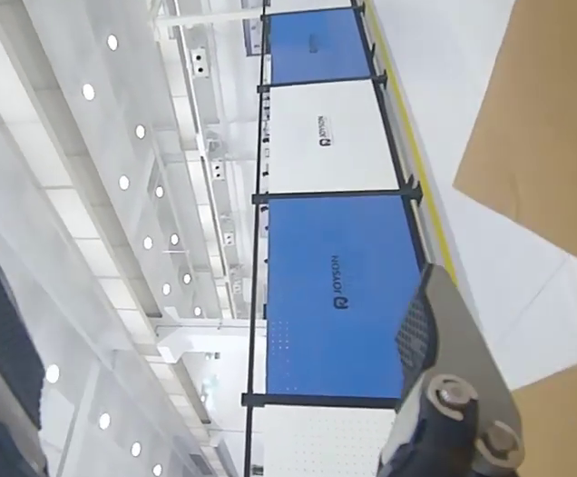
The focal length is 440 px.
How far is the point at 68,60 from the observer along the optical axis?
803.0cm

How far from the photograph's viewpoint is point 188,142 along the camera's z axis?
1086.7cm

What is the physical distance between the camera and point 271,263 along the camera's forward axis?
2.785m

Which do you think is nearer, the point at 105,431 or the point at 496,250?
the point at 496,250

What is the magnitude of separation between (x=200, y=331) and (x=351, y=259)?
9721mm

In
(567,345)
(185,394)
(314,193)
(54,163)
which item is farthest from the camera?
(185,394)

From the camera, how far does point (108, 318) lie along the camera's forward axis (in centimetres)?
1071.8

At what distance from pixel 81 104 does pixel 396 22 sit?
280.05 inches

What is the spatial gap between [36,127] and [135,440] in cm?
857.4

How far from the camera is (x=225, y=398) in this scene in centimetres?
1179.6

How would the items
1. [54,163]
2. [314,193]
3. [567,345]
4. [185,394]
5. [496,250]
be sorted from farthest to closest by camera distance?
[185,394]
[54,163]
[314,193]
[496,250]
[567,345]

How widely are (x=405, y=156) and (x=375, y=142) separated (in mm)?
245

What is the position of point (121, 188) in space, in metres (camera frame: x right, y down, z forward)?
(-3.962, -1.220, 9.940)

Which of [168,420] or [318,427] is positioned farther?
[168,420]

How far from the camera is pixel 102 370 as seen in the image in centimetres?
1037.2

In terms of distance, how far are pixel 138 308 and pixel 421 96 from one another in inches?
378.28

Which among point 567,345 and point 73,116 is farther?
point 73,116

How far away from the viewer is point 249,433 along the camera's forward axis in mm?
2162

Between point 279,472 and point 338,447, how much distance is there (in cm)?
30.6

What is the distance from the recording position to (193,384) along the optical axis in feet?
39.227

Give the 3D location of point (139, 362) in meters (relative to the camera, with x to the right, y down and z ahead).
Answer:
(-4.103, 3.470, 11.588)

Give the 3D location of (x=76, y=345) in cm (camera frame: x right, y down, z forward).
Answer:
(-501.2, 258.5, 964.1)

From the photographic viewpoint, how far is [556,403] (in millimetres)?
252
